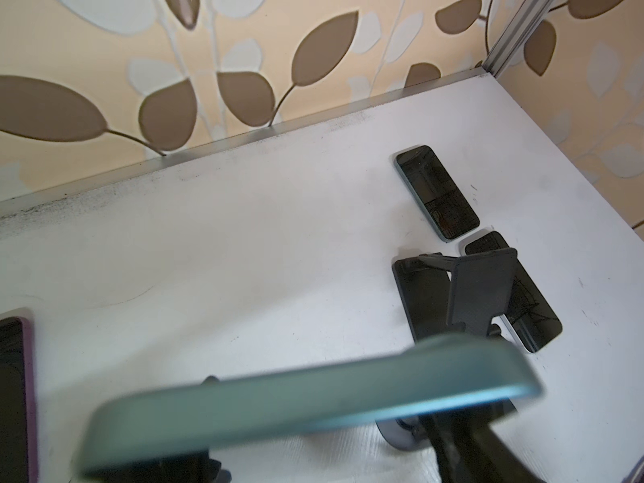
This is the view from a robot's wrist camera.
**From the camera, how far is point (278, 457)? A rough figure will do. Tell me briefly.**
26 cm.

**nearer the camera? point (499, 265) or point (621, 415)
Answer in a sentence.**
Point (499, 265) is in front.

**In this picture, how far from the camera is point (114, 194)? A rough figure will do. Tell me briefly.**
Depth: 34 cm.

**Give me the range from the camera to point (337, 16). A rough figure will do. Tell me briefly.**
Close to 34 cm.

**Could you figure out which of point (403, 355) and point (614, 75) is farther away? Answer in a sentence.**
Point (614, 75) is further away.

